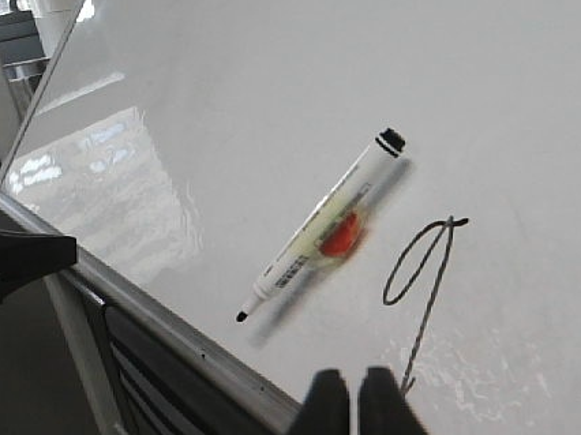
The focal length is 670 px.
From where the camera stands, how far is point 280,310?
15.34 inches

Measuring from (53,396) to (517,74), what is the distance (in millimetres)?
1147

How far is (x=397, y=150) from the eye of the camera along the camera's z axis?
34.3 cm

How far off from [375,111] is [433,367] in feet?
0.514

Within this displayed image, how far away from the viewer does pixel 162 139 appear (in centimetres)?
57.1

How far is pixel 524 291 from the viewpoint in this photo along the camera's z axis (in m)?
0.279

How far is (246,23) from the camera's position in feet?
1.725

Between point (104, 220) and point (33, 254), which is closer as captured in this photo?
point (33, 254)

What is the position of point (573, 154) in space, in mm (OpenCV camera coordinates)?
(123, -27, 283)

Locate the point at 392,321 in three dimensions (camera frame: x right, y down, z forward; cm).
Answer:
(5.0, 5.1, 32.7)

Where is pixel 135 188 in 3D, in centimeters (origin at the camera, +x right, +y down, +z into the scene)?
(-13.0, -2.4, 58.0)

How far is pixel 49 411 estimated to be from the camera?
125.6 cm

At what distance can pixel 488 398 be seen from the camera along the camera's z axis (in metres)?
0.275

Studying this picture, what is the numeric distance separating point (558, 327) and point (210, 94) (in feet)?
1.151

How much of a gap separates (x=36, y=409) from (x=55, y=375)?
67mm

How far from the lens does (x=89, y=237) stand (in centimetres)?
61.4

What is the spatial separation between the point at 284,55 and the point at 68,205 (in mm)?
302

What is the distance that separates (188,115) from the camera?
55.1 centimetres

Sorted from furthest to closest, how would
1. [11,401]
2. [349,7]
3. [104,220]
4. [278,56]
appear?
[11,401], [104,220], [278,56], [349,7]

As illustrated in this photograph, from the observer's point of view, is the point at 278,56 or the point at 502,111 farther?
the point at 278,56

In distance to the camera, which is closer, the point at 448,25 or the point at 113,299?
the point at 448,25

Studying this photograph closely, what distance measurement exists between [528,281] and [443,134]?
97 mm

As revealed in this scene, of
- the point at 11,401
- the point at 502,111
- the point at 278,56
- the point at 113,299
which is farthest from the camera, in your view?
the point at 11,401
